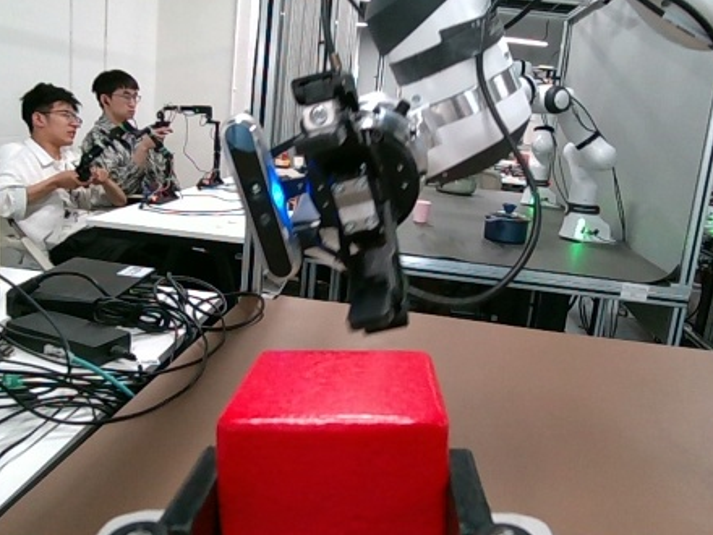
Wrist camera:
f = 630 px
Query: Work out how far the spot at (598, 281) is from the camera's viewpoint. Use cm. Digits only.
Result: 216.9
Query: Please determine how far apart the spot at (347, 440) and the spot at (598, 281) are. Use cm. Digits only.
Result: 220.2
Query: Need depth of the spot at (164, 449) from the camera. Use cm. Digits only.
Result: 76.9
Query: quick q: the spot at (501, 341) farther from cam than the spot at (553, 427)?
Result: Yes
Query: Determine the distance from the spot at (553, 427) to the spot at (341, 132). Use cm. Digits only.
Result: 66.5
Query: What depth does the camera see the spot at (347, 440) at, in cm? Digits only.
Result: 13.7
